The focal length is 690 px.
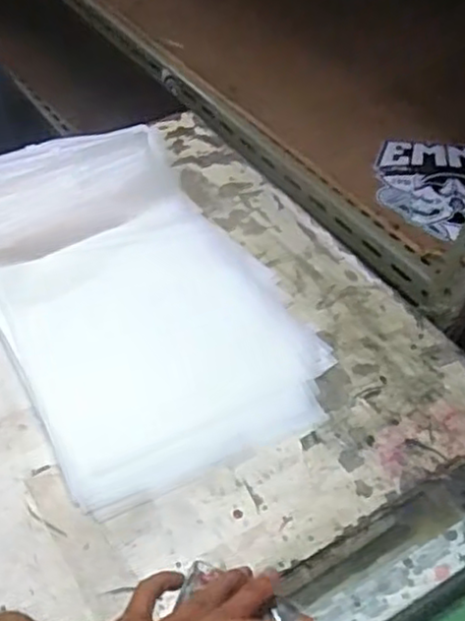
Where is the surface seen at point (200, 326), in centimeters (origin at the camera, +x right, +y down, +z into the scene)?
(-3.8, 1.7, 74.8)

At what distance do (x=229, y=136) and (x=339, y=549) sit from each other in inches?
24.19

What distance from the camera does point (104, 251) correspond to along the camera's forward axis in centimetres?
79.7

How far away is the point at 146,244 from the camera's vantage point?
0.807m

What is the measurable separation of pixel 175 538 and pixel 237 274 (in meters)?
0.324

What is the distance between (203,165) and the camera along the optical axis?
0.968 m

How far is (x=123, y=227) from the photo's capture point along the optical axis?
81.7 centimetres

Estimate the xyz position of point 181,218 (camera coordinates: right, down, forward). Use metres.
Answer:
(-0.065, -0.111, 0.841)

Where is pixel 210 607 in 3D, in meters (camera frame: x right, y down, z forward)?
(-0.016, 0.198, 0.455)

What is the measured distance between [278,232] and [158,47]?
0.379 meters

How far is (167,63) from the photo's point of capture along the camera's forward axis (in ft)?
3.461

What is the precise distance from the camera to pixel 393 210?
0.859m

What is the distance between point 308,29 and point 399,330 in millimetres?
636

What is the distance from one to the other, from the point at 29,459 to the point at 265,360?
262 millimetres

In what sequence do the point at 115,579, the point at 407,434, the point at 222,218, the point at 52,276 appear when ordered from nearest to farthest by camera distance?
the point at 115,579, the point at 407,434, the point at 52,276, the point at 222,218

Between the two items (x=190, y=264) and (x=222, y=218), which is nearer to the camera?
(x=190, y=264)

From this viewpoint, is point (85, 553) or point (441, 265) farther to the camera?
point (441, 265)

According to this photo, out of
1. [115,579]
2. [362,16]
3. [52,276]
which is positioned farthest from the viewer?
[362,16]

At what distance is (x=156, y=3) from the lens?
1326 millimetres

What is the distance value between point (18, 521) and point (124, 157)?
0.435 meters

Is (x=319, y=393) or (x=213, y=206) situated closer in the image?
(x=319, y=393)

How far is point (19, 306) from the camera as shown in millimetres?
744

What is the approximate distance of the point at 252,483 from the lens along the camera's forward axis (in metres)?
0.646
